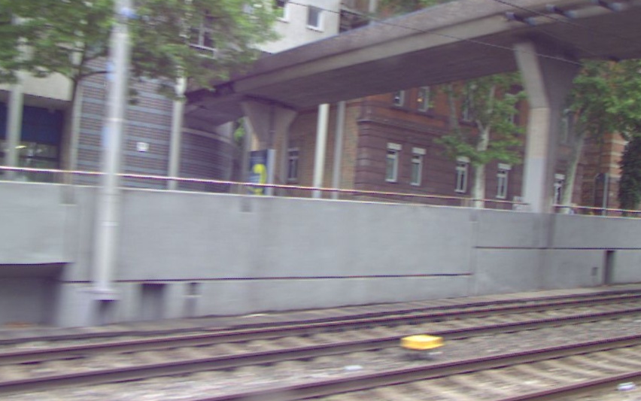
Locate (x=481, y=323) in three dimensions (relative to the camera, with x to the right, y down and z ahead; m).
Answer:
(2.63, 1.98, 12.75)

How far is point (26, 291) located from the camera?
11.6 meters

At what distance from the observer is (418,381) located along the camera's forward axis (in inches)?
350

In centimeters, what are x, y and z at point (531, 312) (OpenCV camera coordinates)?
(418, 220, 1566)

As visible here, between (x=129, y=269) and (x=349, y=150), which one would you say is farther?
(x=349, y=150)

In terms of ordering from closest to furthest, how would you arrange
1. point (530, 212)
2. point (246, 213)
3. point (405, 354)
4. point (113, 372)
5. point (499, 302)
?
1. point (113, 372)
2. point (405, 354)
3. point (246, 213)
4. point (499, 302)
5. point (530, 212)

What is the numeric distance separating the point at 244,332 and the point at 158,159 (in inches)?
860

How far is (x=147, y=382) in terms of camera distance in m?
8.26

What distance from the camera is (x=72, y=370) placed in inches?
348

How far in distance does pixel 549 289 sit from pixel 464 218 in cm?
286

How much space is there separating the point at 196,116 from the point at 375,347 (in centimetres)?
2448

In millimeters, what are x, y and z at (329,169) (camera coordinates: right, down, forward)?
(385, -1535, 39446)

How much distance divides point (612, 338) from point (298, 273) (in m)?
5.44

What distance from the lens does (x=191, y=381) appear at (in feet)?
27.4

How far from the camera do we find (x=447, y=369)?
950 centimetres

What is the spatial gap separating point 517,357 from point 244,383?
407cm

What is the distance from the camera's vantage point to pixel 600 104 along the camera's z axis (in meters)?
37.8

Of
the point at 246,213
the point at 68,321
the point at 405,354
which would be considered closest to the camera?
the point at 405,354

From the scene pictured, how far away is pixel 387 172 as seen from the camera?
39852 mm

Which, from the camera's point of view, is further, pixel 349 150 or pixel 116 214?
pixel 349 150

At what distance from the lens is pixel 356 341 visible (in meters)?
10.8

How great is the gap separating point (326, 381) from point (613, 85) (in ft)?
107

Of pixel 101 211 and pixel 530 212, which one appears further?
pixel 530 212
